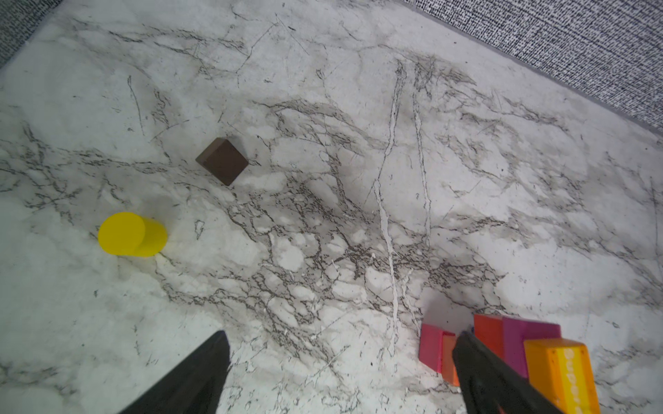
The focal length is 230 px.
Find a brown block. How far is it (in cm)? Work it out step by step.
Position in the image: (222, 160)
Endpoints: (211, 173), (234, 147)
Size in the image = sqrt((234 - 211)**2 + (173 - 147)**2) = 35 px
Actual size ~ 3.0 cm
Depth = focal length * actual size / size in the image = 230 * 3.0 / 35 = 19.7 cm
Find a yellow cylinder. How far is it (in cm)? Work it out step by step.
Position in the image: (132, 235)
Endpoints: (131, 255), (134, 214)
Size in the image = sqrt((134 - 131)**2 + (255 - 214)**2) = 41 px
Actual size ~ 2.8 cm
Depth = focal length * actual size / size in the image = 230 * 2.8 / 41 = 15.7 cm
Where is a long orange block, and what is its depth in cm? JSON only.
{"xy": [558, 358], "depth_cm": 12.4}
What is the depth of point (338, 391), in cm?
19.6
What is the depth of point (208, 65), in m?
0.240
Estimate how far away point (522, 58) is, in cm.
35.1
